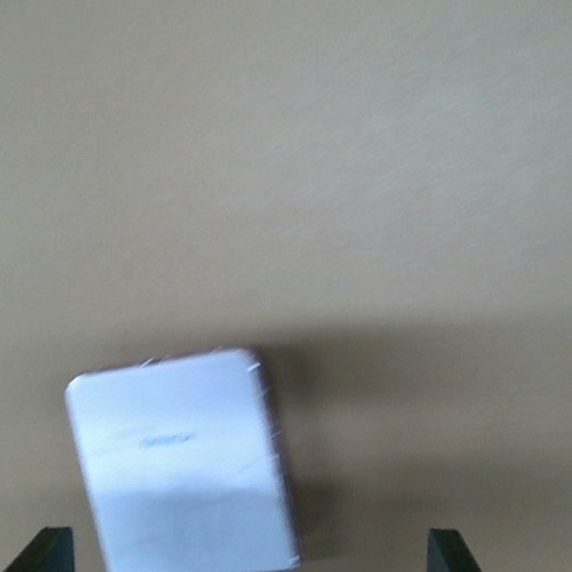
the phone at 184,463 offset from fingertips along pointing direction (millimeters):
55
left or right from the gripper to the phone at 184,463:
left
